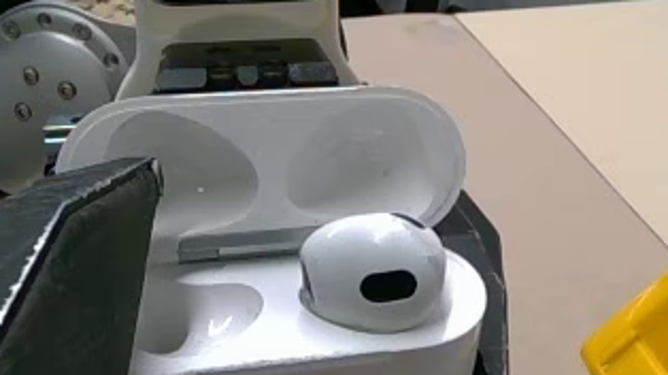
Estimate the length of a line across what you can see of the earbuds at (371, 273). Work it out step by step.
True size: about 1.9 cm
Edges: (303, 273), (445, 273)
Size in the image = 445 - 303 = 142 px
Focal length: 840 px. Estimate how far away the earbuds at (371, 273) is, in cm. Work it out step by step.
Distance from the camera = focal length * true size / size in the image = 840 * 1.9 / 142 = 11.2 cm
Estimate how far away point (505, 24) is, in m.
0.73
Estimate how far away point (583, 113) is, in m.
0.60
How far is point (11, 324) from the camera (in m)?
0.06
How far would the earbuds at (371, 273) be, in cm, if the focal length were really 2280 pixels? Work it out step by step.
Distance from the camera = focal length * true size / size in the image = 2280 * 1.9 / 142 = 30.5 cm
